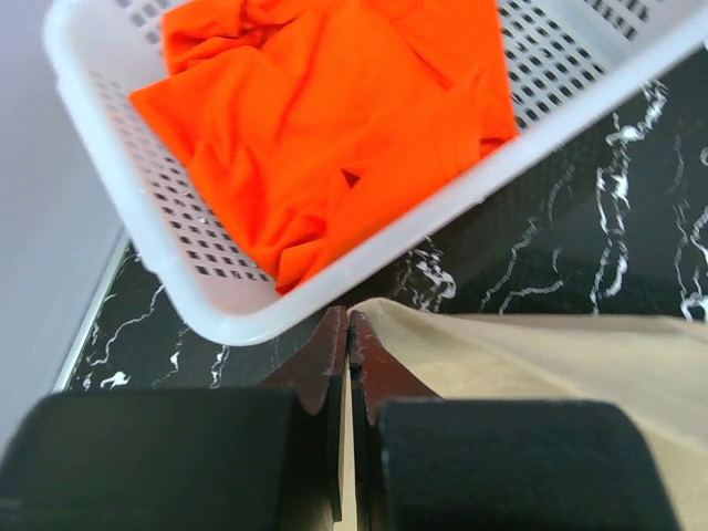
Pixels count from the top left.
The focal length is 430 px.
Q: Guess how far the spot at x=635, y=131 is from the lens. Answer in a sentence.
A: The spot at x=635, y=131 sits 28.7 centimeters from the camera.
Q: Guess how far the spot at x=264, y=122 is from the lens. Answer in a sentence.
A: The spot at x=264, y=122 sits 29.9 centimeters from the camera.
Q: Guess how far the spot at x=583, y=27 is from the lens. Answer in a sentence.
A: The spot at x=583, y=27 sits 30.0 centimeters from the camera.
